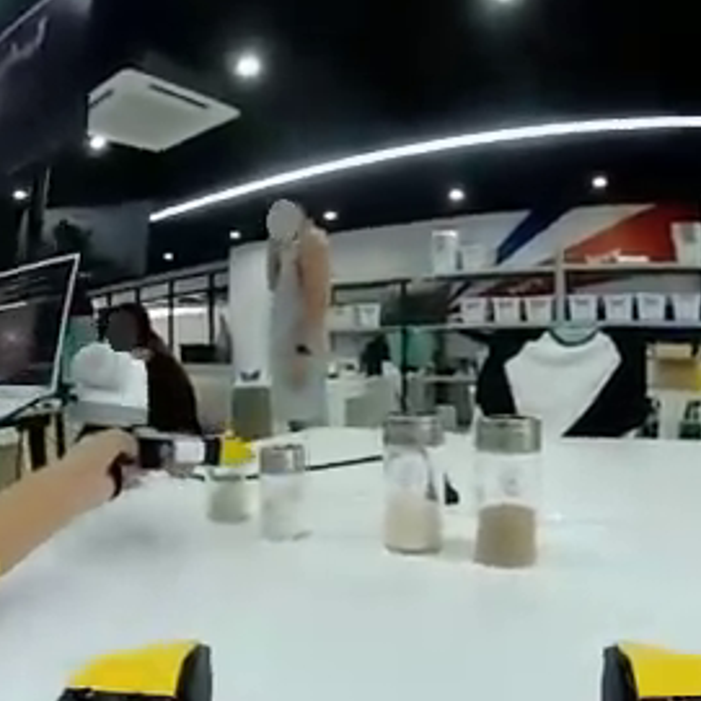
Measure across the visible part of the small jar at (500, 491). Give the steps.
Actual size ≈ 5.2 cm
Edge pixels: (478, 491), (540, 493)
Apparent size = sqrt((540 - 478)^2 + (493 - 491)^2) = 62 px
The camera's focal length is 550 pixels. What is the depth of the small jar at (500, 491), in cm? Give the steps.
Distance from the camera = focal length * actual size / apparent size = 550 * 5.2 / 62 = 46.1 cm
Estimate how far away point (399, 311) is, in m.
4.096
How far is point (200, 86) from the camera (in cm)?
272.2
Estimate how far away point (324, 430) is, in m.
1.349
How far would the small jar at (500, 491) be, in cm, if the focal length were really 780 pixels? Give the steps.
Distance from the camera = focal length * actual size / apparent size = 780 * 5.2 / 62 = 65.4 cm
